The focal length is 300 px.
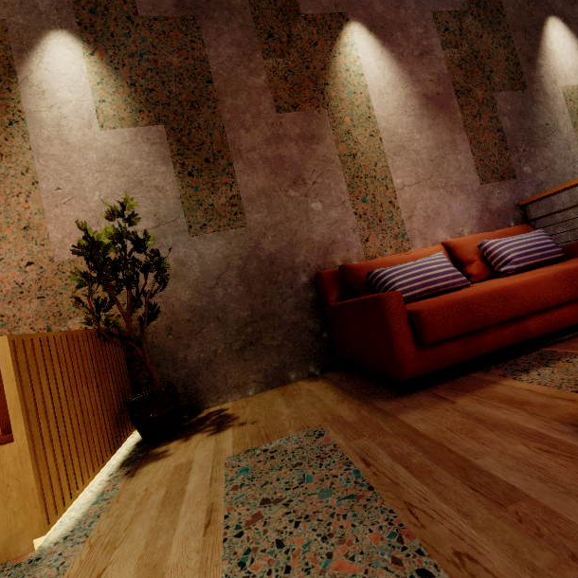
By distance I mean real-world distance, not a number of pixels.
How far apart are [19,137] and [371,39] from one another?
131 inches

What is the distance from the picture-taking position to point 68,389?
1.51 meters

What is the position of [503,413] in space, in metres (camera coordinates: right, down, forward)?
(0.90, 0.52, 1.26)

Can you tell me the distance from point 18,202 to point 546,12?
597 centimetres

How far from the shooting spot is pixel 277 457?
1378 mm

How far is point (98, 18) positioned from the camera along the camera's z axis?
2.58 m

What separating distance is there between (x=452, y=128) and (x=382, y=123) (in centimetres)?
81

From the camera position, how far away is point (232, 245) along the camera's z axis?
2613 mm

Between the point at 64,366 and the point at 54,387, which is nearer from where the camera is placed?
the point at 54,387

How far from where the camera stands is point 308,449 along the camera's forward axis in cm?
137

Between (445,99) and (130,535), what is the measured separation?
13.9 feet

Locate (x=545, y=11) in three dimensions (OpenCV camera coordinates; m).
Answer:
(3.11, -3.36, 3.60)

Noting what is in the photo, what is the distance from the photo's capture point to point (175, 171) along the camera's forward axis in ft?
8.47

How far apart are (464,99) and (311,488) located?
395 centimetres

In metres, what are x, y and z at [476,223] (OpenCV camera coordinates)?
(1.95, -0.68, 3.12)

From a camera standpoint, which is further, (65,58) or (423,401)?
(65,58)

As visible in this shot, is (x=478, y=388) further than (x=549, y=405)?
Yes

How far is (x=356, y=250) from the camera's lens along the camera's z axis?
2.83m

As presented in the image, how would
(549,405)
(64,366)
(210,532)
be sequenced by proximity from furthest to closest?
(64,366) → (549,405) → (210,532)

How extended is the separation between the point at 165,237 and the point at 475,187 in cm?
312

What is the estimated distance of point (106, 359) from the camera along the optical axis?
2016mm

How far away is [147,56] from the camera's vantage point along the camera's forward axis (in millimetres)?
2630

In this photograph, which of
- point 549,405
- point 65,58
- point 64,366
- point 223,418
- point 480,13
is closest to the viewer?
point 549,405
